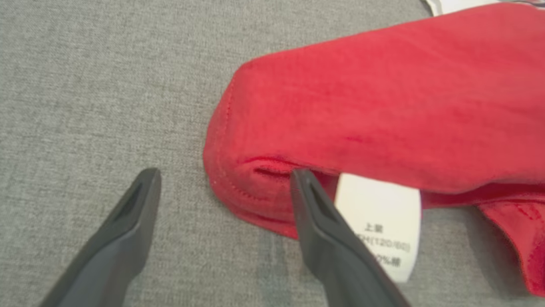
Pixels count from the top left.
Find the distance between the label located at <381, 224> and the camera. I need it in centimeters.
Depth: 10.8 centimeters.

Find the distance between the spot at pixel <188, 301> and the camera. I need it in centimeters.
Depth: 10.5 centimeters.

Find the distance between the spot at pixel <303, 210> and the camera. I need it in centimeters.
Depth: 9.2 centimeters.

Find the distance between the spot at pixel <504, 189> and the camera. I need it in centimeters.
Depth: 14.0 centimeters.

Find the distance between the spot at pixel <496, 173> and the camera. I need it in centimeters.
Depth: 12.4 centimeters.

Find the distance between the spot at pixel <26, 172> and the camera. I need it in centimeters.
Depth: 10.5 centimeters.

